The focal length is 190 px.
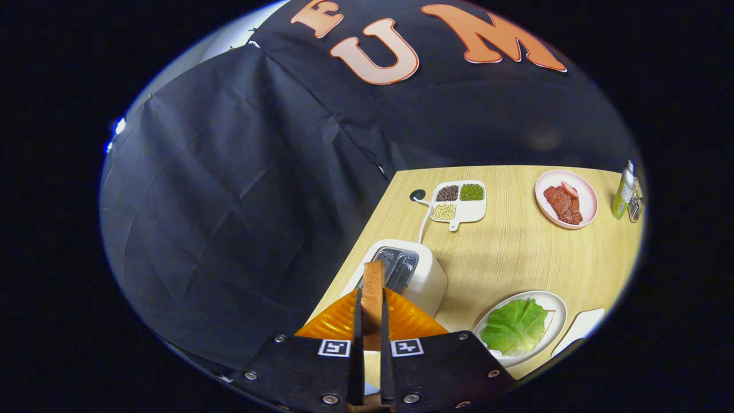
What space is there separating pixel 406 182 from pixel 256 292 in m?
0.854

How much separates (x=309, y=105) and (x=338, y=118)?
163 mm

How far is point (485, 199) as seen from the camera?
17.13 inches

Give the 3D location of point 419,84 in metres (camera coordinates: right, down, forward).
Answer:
(0.160, -0.509, 0.480)

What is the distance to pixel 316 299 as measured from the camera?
0.894 metres

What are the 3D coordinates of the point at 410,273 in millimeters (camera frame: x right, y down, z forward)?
(54, 95, 249)

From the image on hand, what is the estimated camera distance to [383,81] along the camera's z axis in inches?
21.21

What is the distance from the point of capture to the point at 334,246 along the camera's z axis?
97.4cm

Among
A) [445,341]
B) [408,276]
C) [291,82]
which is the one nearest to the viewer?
[445,341]

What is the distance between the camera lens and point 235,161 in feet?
1.907

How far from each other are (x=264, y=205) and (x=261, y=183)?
103 millimetres

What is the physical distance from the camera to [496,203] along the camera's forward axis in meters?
0.425

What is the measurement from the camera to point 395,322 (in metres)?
0.092

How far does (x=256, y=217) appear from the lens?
26.47 inches

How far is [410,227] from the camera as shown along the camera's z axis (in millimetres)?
532

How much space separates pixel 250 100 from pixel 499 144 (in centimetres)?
103.7

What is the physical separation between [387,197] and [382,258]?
422mm

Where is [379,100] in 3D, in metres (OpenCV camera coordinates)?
(0.030, -0.537, 0.642)

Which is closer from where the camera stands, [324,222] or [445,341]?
[445,341]

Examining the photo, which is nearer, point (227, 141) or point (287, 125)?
point (227, 141)

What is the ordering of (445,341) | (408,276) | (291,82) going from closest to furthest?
1. (445,341)
2. (408,276)
3. (291,82)

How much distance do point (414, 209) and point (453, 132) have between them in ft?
1.235

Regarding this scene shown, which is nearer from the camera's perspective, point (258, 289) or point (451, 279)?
point (451, 279)
